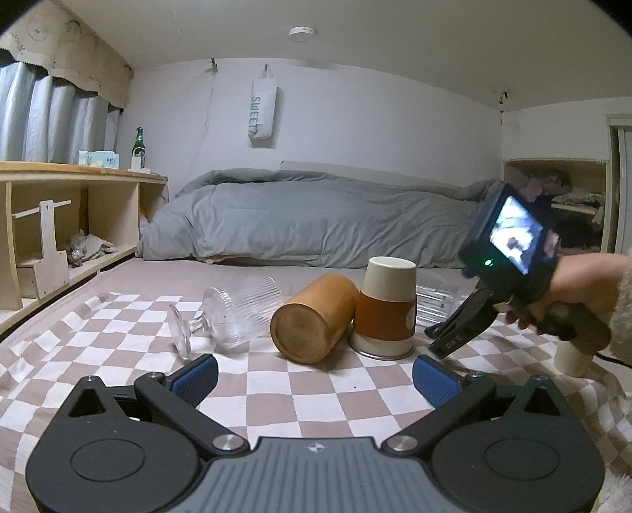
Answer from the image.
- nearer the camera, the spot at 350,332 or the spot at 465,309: the spot at 465,309
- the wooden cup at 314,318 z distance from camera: 10.9in
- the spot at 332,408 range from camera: 9.1in
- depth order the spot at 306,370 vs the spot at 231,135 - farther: the spot at 231,135
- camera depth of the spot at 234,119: 46.8in
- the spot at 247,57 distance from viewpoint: 42.8in
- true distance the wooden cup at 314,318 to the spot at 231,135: 49.5in
